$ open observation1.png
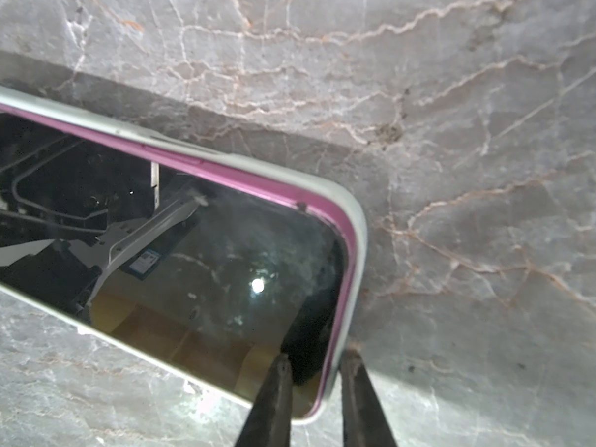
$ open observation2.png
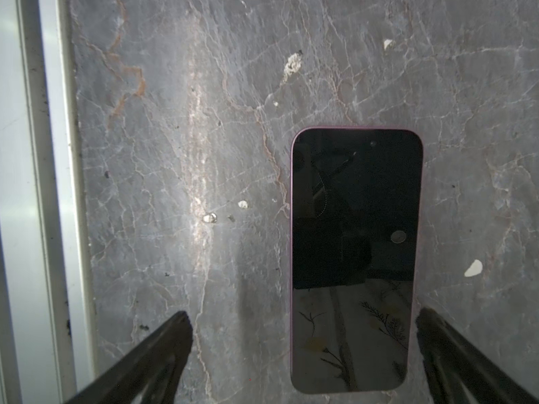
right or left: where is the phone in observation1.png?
left
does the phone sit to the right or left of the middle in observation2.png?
right
